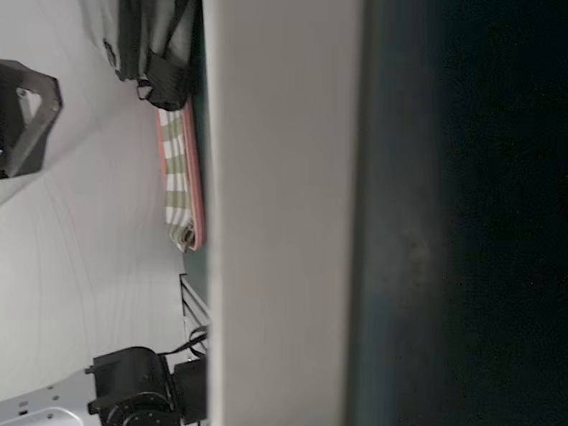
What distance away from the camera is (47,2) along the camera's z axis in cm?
69.4

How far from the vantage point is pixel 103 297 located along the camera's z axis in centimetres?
78.7

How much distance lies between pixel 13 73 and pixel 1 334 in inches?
23.45

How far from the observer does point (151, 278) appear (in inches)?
32.09

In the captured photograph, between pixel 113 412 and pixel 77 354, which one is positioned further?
pixel 77 354

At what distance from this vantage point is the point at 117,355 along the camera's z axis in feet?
1.620

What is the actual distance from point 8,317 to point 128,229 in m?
0.217

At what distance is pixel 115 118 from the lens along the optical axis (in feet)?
2.472

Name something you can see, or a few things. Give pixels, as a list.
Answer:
- laptop (285, 167)

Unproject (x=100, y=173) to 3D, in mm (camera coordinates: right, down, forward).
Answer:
(-291, -59, 756)

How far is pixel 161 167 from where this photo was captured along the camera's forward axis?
2.485 feet

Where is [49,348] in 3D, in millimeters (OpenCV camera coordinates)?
(-377, 202, 760)

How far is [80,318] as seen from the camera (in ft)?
2.544

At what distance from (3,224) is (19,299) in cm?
11.1

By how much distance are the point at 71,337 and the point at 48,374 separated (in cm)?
6.5

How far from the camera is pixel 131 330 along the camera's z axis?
0.813m
